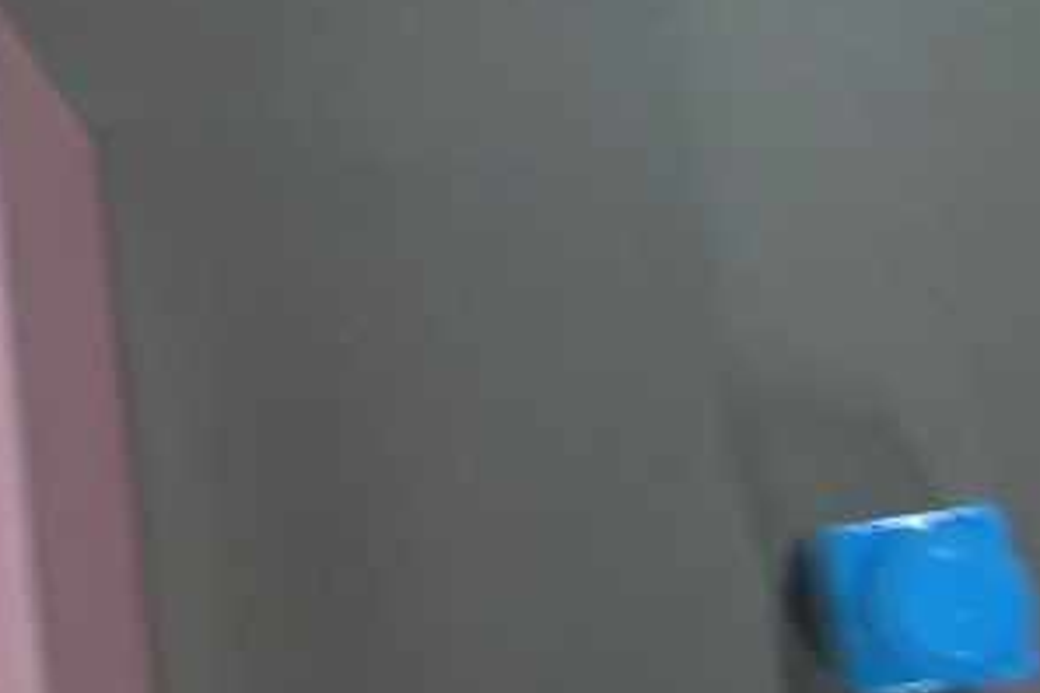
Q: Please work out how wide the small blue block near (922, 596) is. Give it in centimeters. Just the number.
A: 3.0
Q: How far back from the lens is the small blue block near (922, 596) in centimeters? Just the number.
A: 27.7
